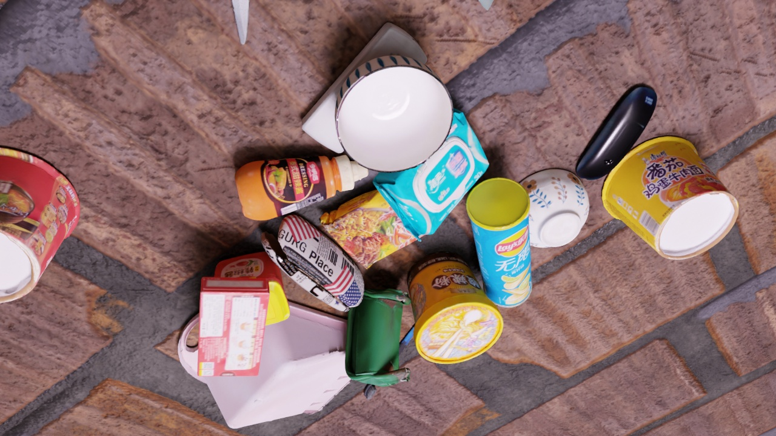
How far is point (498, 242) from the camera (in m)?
0.675
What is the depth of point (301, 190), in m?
0.599
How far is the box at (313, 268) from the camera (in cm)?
71.0
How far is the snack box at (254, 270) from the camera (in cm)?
70.3
